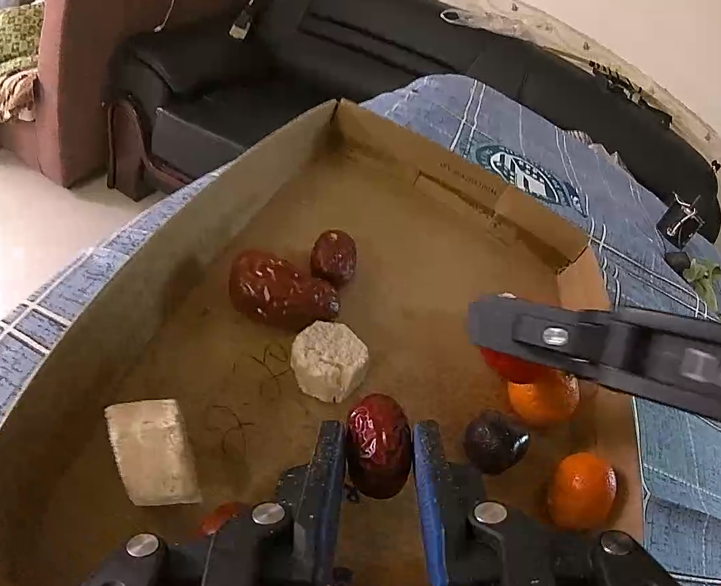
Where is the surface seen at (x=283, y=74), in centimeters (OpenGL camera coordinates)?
(-27.5, 76.9, -130.8)

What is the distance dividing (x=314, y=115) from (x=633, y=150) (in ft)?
4.371

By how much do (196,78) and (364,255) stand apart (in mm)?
1167

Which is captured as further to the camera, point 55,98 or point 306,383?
point 55,98

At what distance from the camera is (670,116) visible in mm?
1099

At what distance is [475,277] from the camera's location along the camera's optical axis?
9.21 inches

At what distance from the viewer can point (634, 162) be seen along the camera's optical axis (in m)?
1.120

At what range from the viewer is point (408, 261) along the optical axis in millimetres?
221

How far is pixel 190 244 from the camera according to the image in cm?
15.3

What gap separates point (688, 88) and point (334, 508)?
1.764 meters

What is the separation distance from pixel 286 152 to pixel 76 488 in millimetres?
186

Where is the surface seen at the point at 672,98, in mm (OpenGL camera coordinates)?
(1134, 754, -1098)

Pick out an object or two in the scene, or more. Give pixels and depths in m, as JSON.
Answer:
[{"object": "cardboard box", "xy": [192, 221], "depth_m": 0.150}, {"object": "date", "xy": [379, 444], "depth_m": 0.106}]

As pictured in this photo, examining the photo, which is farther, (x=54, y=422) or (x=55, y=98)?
(x=55, y=98)

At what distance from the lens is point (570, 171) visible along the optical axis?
1.627ft

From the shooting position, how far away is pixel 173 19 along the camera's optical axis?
1070 mm

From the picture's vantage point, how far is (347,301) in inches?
7.32

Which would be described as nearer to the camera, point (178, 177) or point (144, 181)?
point (178, 177)
